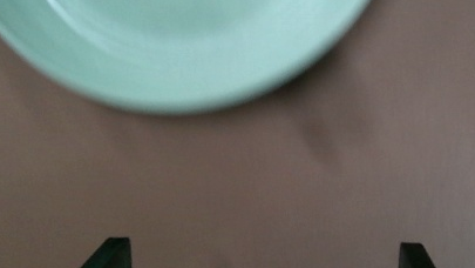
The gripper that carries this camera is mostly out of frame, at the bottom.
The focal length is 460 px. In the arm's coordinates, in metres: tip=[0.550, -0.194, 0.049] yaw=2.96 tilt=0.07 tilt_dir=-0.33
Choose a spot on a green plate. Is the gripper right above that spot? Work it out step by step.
Green plate: at (55, 40)
Spot straight below the gripper: (281, 212)
Offset right in the image ≈ -0.097 m
Offset up in the image ≈ 0.084 m
Image right, in the arm's axes = (cos(yaw), sin(yaw)) = (cos(2.96), sin(2.96)) = (-0.984, 0.181)
Image up, in the arm's axes = (-sin(yaw), cos(yaw)) = (-0.181, -0.984)
Move = offset right × image right + offset up × image up = -0.097 × (-0.984, 0.181) + 0.084 × (-0.181, -0.984) = (0.080, -0.100) m
Goal = tip + move = (0.550, -0.194) + (0.080, -0.100) = (0.630, -0.294) m
Length of the move = √(0.080² + (-0.100)²) = 0.128 m
Lined up (within 0.02 m)? 0.128 ≥ 0.02, so no
